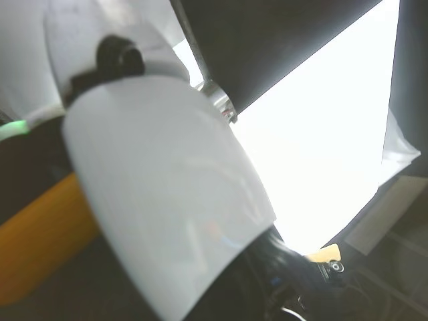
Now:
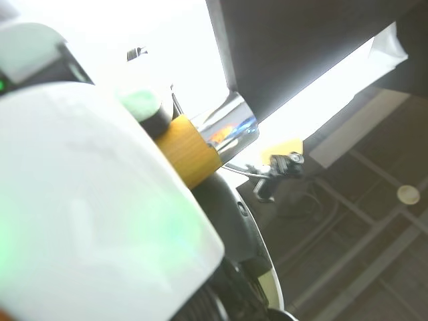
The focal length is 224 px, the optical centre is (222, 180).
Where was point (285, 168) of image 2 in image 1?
[327, 277]
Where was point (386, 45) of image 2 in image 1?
[397, 145]
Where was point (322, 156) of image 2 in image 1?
[359, 241]
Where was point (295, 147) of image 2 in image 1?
[333, 255]
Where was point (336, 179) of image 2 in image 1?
[381, 267]
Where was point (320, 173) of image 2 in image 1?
[360, 260]
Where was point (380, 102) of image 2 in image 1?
[407, 183]
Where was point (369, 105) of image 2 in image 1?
[397, 186]
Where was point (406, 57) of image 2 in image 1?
[419, 153]
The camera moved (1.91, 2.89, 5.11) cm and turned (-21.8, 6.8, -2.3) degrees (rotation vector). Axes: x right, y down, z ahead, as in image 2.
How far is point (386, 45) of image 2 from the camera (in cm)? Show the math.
Match in image 1: (397, 145)
Lens distortion: too large to triangulate
Estimated depth ~ 52.5 cm
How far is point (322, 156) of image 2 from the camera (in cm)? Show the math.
Match in image 1: (359, 241)
Lens distortion: small
Without the rotation = (359, 241) rotated by (21.8, -6.8, 2.3) degrees = (320, 158)
Parallax in x = 320 - 322 = -2 px, too small to triangulate
Estimated depth ~ 188.8 cm
